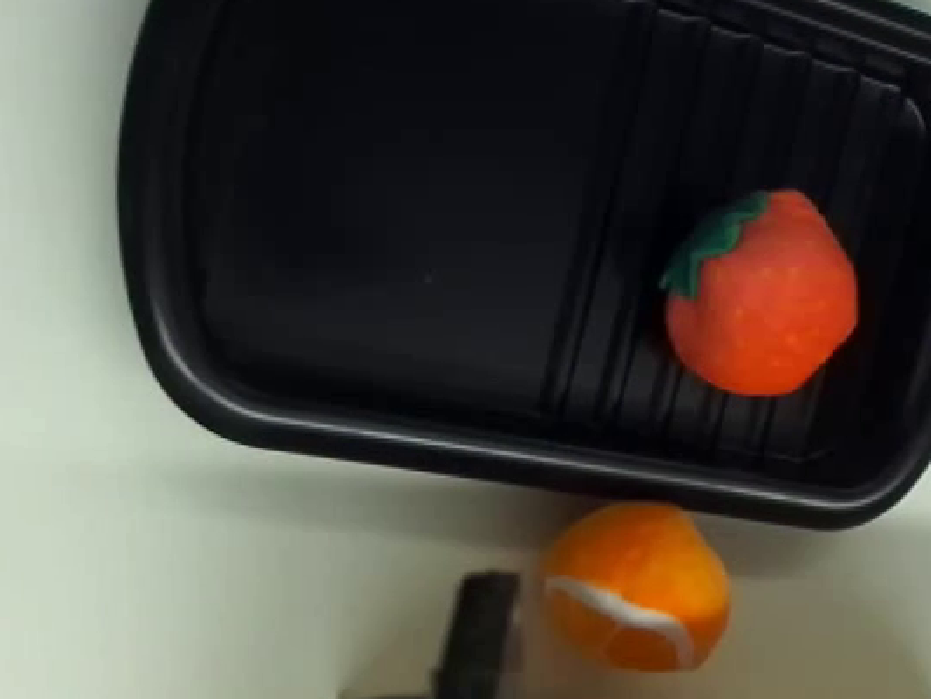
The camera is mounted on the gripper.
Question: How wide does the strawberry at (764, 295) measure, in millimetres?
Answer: I'd estimate 55 millimetres.

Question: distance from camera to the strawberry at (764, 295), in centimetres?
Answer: Approximately 34.3 centimetres.

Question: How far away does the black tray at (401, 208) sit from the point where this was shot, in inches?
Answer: The black tray at (401, 208) sits about 13.6 inches away.

